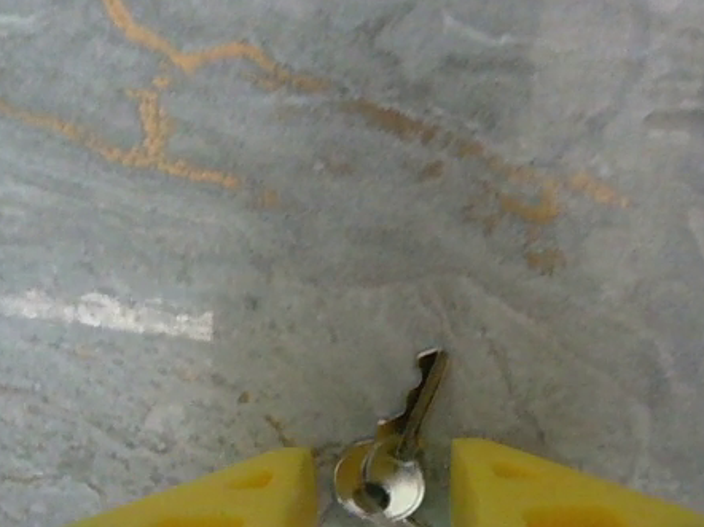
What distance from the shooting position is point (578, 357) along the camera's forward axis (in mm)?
87

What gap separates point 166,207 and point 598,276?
0.059m

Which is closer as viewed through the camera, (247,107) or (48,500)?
(247,107)

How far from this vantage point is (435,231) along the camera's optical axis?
8.3cm

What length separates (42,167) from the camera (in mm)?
84

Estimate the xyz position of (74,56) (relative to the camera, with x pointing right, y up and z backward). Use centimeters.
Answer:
(-3.5, 2.6, -7.9)

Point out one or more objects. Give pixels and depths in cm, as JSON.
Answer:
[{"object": "silver key", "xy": [403, 437], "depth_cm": 9.2}]

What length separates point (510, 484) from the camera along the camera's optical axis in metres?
0.076

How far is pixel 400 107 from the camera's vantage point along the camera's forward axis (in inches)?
3.04

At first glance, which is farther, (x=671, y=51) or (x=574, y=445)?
(x=574, y=445)

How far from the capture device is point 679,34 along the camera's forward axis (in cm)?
7.1

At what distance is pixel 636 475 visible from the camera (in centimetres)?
9.3

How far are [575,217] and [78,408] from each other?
78 millimetres

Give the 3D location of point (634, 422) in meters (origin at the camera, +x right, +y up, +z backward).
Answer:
(0.041, -0.023, -0.090)

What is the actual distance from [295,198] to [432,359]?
0.030 m

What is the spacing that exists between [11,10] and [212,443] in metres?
0.066

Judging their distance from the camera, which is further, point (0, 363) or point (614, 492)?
point (0, 363)

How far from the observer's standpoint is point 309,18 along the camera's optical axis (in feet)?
0.244
